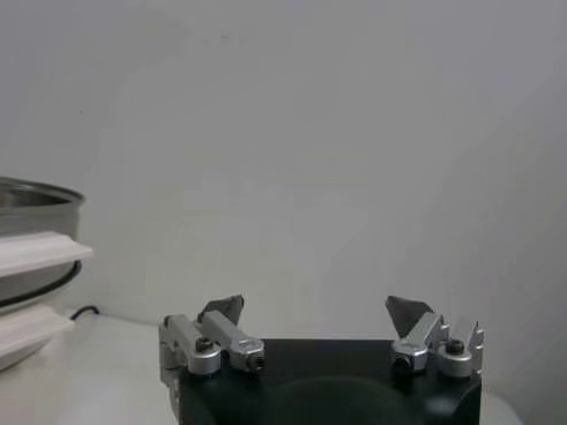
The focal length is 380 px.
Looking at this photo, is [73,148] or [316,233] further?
[73,148]

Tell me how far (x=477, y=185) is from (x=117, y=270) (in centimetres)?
57.3

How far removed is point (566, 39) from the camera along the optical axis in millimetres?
470

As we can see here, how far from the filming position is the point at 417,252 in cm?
53.4

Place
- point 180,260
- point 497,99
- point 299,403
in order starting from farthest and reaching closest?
point 180,260 > point 497,99 > point 299,403

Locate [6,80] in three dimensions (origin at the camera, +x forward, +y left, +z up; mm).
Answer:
(646, 463, 221)

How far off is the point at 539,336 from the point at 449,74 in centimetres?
38.4

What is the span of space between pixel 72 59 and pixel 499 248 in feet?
2.35

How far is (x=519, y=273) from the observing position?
0.51 m

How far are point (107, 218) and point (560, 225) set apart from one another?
2.217 ft

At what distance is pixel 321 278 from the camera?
0.57m

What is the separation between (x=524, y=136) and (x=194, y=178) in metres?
0.48

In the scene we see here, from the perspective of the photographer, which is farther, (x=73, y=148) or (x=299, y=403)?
(x=73, y=148)

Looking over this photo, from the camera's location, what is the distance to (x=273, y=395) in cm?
12.7

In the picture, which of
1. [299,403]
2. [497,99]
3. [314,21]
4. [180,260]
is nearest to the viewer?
[299,403]

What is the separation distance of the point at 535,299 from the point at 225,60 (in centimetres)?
56.4

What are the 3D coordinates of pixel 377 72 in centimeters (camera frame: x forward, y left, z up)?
(52.4, -13.1, 19.6)

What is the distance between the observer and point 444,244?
525 millimetres

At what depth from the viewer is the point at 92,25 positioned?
613mm

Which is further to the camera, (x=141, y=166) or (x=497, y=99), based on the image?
(x=141, y=166)

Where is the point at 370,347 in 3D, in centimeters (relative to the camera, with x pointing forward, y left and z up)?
(16.1, -3.7, -5.8)

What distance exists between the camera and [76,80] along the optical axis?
2.045ft

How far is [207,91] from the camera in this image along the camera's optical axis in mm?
585
